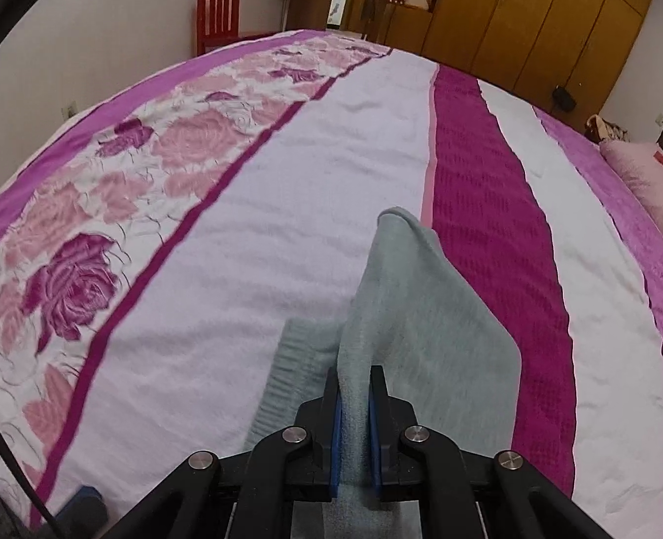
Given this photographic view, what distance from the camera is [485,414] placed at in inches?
5.78

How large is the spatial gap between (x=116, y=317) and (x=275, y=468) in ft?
0.661

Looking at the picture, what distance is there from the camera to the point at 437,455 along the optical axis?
0.063 metres

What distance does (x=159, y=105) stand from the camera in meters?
0.401

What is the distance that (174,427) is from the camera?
155 millimetres

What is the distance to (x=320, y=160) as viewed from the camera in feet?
1.131

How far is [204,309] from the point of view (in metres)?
0.210

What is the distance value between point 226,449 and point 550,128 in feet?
4.253

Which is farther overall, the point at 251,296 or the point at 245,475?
the point at 251,296

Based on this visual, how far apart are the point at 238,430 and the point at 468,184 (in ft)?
1.289

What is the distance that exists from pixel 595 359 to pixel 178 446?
1.311 feet

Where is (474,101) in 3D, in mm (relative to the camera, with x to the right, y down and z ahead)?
(401, -504, 717)

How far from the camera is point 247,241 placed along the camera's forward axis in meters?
0.254

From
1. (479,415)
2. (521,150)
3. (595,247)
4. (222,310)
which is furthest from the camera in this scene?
(521,150)

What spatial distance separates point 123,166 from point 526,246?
1.672 ft

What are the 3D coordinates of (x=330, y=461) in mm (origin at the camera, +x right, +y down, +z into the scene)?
(-1, 50, 68)

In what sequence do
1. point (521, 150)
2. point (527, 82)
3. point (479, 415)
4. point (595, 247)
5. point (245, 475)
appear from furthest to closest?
point (527, 82), point (521, 150), point (595, 247), point (479, 415), point (245, 475)

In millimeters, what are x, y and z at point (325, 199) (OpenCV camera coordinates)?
(-7, -71, 302)

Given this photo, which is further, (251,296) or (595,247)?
(595,247)

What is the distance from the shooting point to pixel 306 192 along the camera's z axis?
305mm

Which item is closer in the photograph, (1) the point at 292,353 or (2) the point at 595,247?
(1) the point at 292,353

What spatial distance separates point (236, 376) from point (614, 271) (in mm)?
550

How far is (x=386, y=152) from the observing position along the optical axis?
38.3 cm
